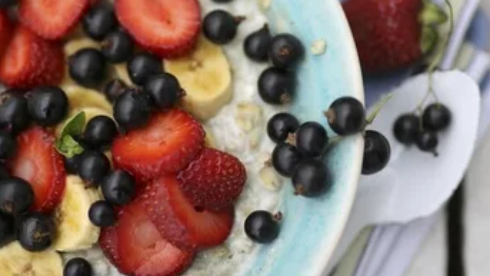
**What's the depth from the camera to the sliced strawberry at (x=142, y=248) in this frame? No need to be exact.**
Maybe 541 mm.

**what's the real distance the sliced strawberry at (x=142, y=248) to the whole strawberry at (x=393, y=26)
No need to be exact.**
They're about 128 mm apart.

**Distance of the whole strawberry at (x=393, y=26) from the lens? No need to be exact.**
578 mm, roughly.

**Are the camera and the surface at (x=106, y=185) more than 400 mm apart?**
Yes

